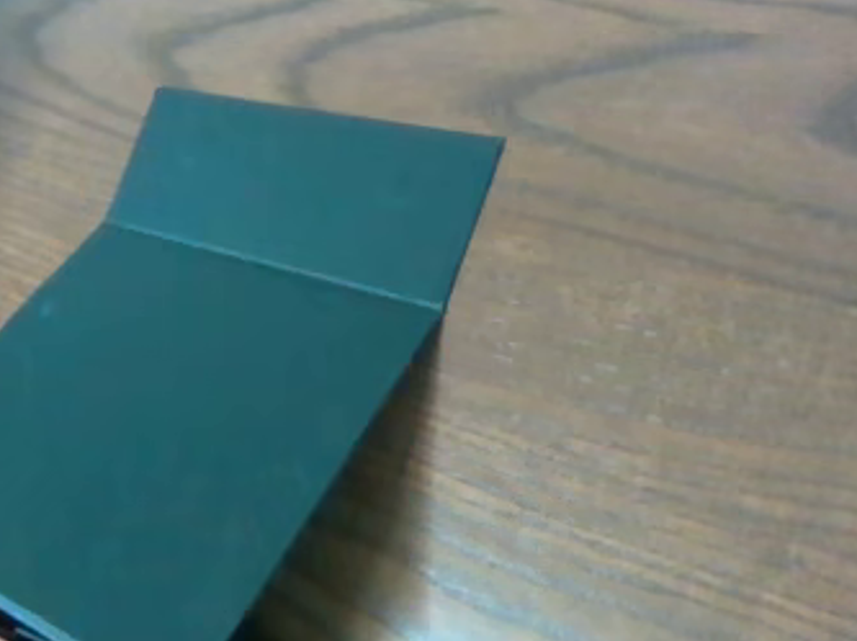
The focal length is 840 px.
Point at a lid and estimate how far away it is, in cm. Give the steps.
Location: (104, 480)
Endpoints: (8, 610), (330, 116)
Span in the image = sqrt((330 - 8)^2 + (610 - 116)^2) = 590 px
True span ≈ 25.4 cm
Distance from the camera = focal length * true span / span in the image = 840 * 25.4 / 590 = 36.2 cm
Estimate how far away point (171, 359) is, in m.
0.365
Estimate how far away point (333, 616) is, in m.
0.339
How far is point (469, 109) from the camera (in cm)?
36.2
